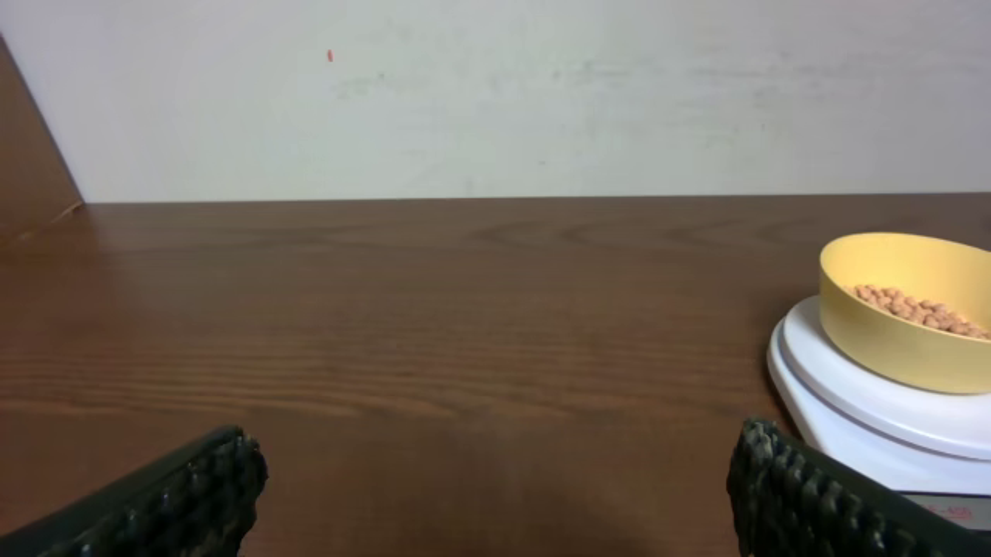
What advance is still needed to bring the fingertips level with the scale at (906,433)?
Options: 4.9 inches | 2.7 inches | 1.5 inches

4.9 inches

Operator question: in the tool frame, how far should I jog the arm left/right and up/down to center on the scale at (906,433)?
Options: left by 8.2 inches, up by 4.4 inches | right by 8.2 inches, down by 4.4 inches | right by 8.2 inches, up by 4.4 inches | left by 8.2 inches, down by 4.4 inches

right by 8.2 inches, down by 4.4 inches

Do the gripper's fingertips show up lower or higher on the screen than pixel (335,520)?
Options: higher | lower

higher

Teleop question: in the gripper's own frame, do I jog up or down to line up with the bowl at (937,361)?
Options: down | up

down

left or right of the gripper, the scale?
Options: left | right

right

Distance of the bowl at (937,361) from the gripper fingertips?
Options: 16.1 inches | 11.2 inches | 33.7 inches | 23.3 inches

11.2 inches

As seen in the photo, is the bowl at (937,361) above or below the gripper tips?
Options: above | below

above

